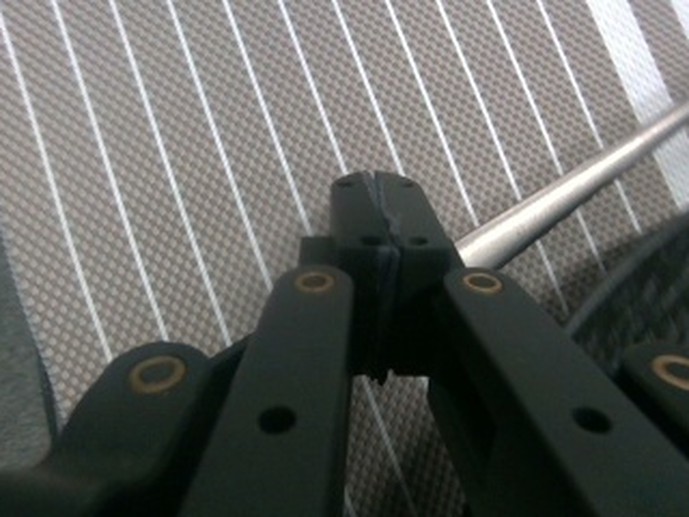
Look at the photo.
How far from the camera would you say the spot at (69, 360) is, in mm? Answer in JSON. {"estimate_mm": 101}
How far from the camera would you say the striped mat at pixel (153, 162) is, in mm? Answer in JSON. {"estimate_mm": 108}
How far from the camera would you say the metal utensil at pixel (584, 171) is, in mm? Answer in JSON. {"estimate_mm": 118}
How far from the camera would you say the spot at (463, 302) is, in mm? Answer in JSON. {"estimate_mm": 74}
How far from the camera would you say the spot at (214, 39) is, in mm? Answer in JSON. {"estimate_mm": 113}
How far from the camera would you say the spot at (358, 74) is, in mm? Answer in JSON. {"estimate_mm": 115}
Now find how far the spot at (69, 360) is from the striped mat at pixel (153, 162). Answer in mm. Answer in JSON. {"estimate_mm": 48}
